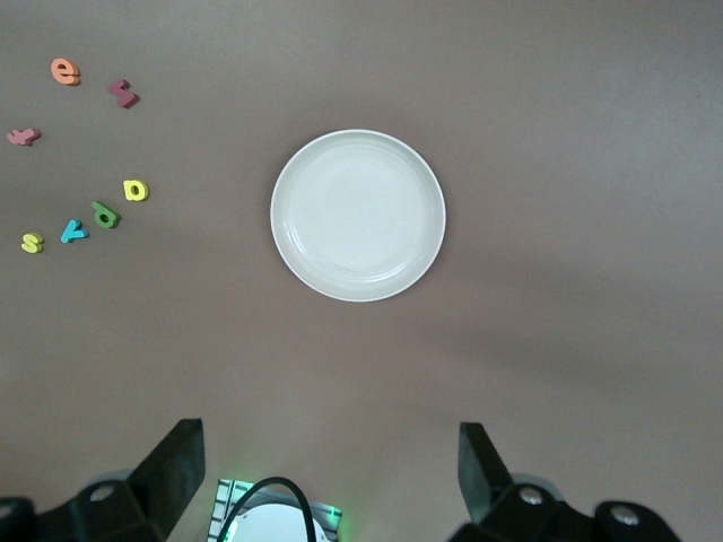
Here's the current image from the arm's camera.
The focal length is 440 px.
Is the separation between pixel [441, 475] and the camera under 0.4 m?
nope
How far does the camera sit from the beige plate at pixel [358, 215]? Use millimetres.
about 513 mm
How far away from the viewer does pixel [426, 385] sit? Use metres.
about 0.586 m
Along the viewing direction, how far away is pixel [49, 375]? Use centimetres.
about 62.3 cm
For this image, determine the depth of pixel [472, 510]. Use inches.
about 5.0 in
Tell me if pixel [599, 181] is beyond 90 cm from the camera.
nope
